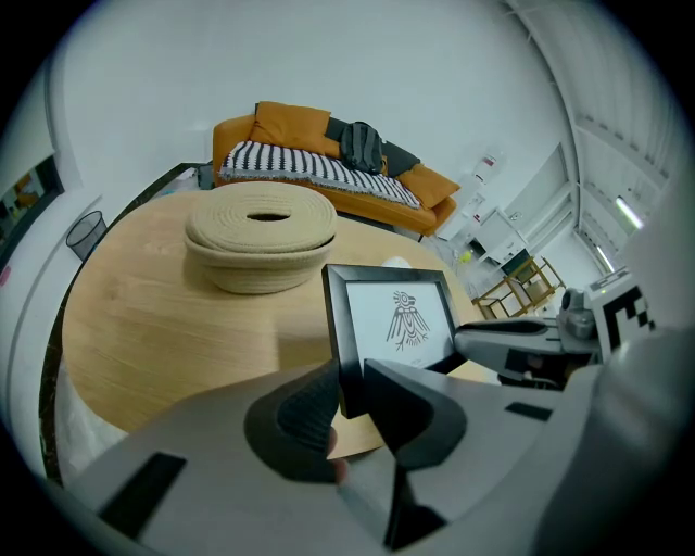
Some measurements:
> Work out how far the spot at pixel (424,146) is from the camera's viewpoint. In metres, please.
1.220 m
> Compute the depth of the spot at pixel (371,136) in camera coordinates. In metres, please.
1.038 m
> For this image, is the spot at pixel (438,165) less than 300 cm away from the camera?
yes
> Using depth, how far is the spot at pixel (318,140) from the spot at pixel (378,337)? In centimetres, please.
132.2 cm
